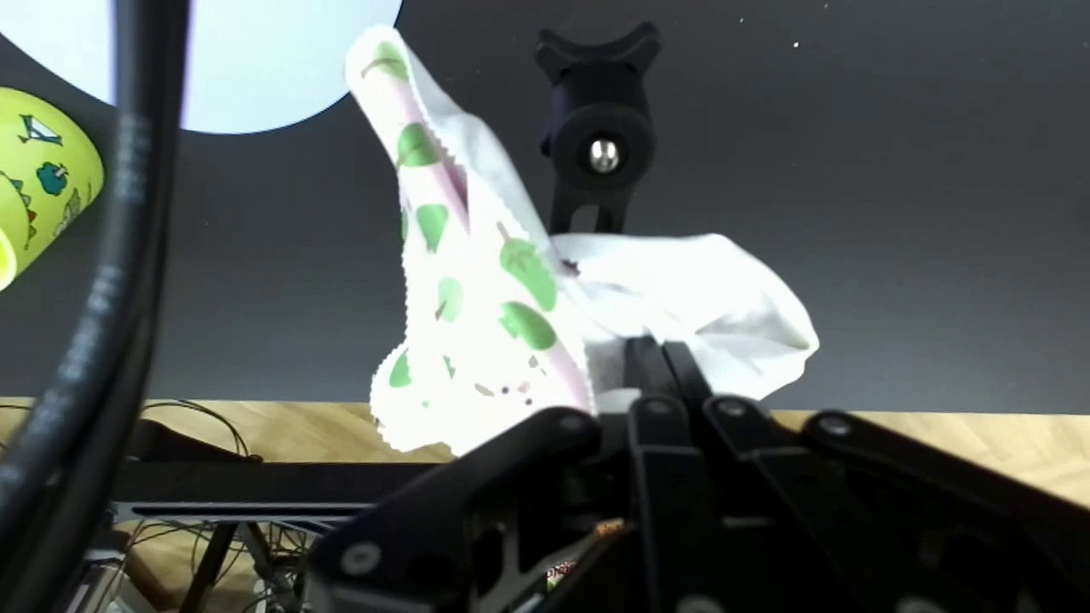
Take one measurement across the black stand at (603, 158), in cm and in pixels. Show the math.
True span ≈ 4.9 cm
Edges: (597, 44), (608, 231)
Span in pixels = sqrt((608 - 597)^2 + (231 - 44)^2) = 187 px
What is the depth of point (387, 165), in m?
0.414
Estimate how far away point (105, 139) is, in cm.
40.0
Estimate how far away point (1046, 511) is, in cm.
9.7
